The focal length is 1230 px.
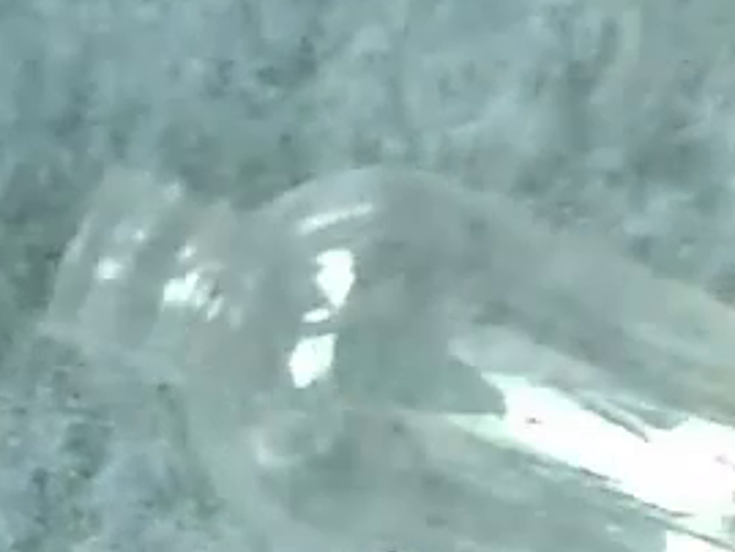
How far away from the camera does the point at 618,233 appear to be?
0.498 ft

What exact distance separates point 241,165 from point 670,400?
6.3 cm

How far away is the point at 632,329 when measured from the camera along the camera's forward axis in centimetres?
15.6

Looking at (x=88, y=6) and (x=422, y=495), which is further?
(x=422, y=495)

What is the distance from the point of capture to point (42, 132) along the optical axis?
0.141 m

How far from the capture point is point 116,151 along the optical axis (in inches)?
5.61

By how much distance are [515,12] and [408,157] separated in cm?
2.0

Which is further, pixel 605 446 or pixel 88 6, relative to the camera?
pixel 605 446

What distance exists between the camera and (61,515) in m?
0.154

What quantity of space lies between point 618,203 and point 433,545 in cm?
5.1

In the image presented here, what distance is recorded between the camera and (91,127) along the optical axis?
14.1 centimetres

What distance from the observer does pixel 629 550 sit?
6.51 inches

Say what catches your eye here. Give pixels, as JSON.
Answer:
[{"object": "clear bottle", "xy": [547, 433]}]

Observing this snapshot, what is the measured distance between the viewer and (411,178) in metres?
0.147

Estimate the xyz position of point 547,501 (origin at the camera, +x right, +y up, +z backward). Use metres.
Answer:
(0.024, -0.030, -0.162)

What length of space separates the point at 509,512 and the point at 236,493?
3.6cm

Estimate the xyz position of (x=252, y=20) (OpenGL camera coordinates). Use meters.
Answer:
(-0.012, 0.028, -0.140)
